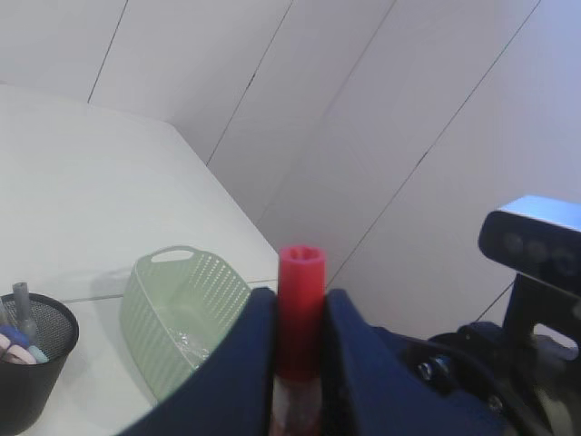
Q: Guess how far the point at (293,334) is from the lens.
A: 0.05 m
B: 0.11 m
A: B
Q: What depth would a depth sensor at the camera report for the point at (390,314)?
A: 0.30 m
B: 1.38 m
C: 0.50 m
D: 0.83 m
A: B
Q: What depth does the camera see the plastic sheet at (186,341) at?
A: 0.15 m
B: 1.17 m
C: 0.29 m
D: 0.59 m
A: D
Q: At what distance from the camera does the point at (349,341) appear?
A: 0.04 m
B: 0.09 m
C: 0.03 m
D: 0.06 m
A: B
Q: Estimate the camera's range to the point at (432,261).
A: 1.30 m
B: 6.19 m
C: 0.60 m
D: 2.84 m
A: A
